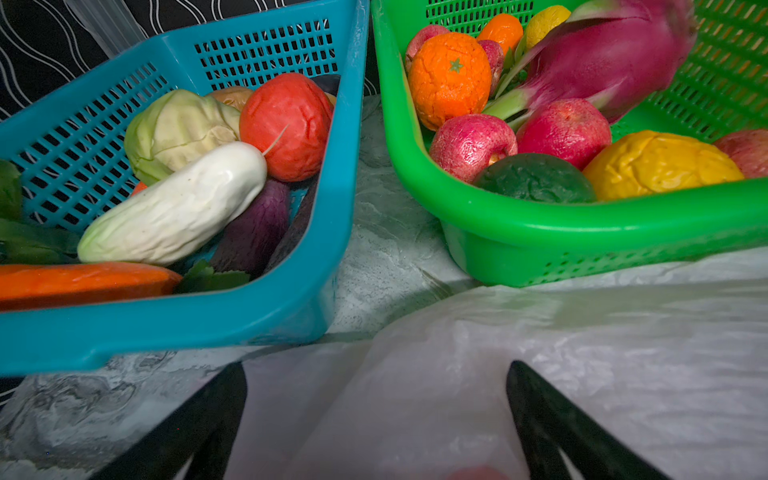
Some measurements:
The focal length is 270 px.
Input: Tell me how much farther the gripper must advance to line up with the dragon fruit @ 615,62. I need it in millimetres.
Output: The dragon fruit @ 615,62: 156 millimetres.
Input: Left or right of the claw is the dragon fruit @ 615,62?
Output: Pretty sure it's right.
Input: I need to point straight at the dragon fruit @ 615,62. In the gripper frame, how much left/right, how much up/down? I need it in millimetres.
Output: It's 173 millimetres right and 99 millimetres up in the gripper's frame.
